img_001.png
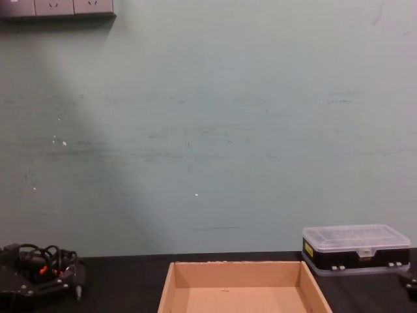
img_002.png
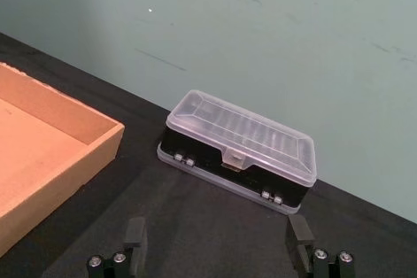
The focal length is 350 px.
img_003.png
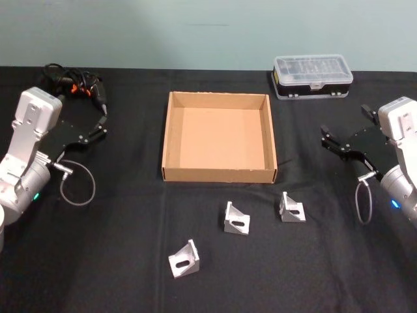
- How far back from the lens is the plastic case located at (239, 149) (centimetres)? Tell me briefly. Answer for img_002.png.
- Roughly 33.8 centimeters from the viewpoint.
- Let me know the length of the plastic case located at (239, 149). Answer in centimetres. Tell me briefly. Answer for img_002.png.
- Around 15.4 centimeters, longest side.
